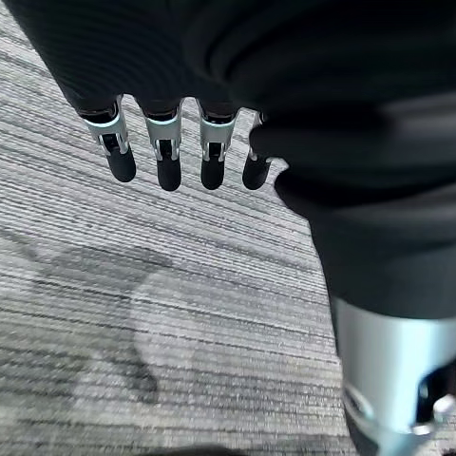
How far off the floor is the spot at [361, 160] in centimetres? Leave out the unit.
25.5
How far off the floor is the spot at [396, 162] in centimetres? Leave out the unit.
25.8
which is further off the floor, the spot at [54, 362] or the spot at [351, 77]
spot at [351, 77]
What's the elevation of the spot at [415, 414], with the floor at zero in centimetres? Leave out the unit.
22.5
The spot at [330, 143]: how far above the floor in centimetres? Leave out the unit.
25.2
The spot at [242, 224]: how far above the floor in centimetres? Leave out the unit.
0.0
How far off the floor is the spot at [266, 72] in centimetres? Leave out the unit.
25.2
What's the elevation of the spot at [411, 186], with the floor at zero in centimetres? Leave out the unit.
25.6
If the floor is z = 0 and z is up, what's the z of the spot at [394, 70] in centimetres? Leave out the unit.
26.6
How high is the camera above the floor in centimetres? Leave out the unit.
27.6
